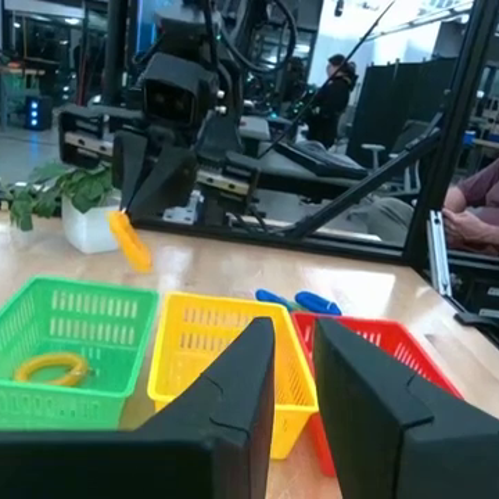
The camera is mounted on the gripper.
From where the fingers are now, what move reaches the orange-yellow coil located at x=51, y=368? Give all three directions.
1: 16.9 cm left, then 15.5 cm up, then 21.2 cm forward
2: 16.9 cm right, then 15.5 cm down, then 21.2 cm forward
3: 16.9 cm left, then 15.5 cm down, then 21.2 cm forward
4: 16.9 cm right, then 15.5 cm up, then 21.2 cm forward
3: 16.9 cm left, then 15.5 cm down, then 21.2 cm forward
